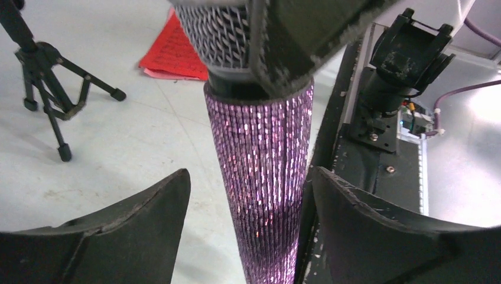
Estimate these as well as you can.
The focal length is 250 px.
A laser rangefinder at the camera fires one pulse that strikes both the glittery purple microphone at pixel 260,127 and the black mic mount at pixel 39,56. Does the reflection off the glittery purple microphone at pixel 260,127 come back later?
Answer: no
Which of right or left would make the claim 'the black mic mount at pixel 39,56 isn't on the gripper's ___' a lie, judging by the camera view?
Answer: left
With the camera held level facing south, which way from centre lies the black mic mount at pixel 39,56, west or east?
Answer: east
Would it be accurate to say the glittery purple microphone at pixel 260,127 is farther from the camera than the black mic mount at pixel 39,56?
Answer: no
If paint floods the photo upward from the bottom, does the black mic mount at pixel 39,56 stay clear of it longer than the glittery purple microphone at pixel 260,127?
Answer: yes
